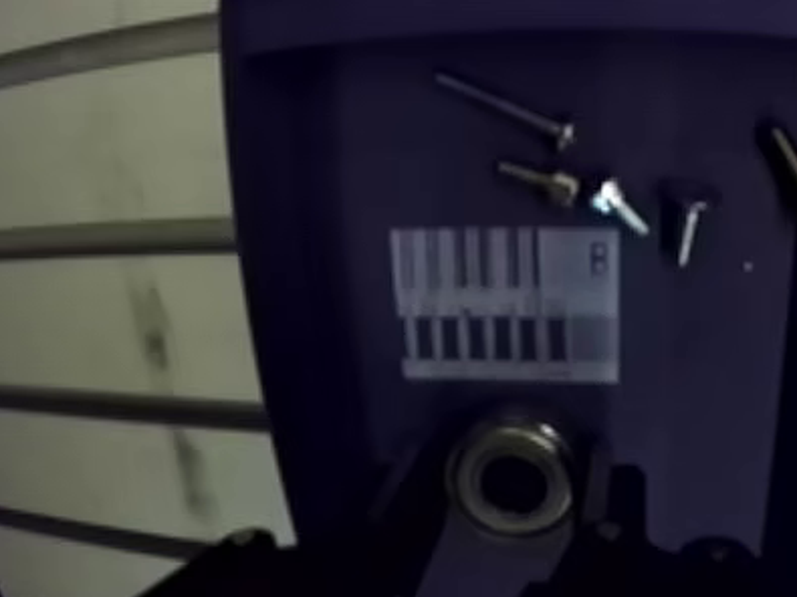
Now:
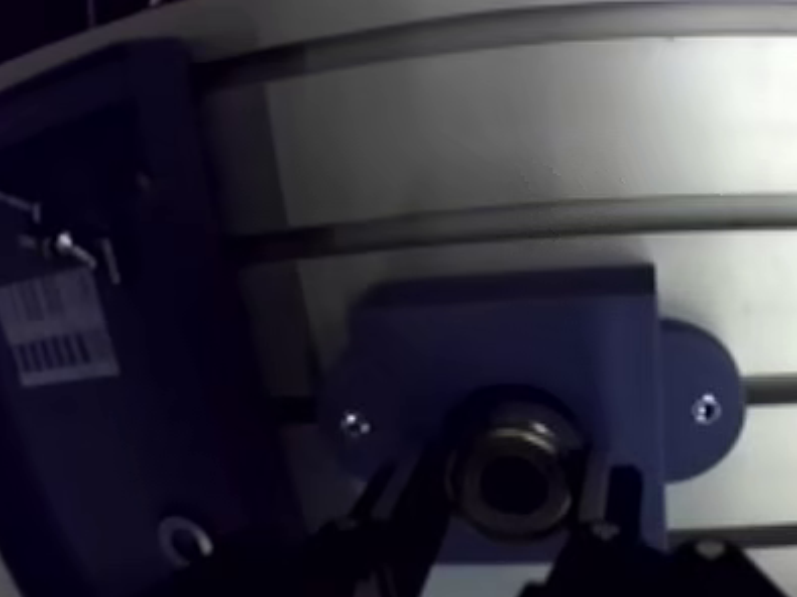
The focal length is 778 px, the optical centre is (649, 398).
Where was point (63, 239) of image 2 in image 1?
[606, 187]
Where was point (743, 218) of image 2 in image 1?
out of view
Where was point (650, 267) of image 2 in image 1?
out of view
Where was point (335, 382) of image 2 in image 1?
out of view
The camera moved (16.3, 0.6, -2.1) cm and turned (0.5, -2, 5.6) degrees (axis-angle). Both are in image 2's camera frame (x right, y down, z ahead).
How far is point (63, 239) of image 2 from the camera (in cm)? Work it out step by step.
Same point in image 1: (606, 187)
Lens distortion: too large to triangulate
Depth ~ 17.3 cm
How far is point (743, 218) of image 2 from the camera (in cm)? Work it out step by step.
Same point in image 1: out of view, so can't triangulate
Depth ~ 19.5 cm
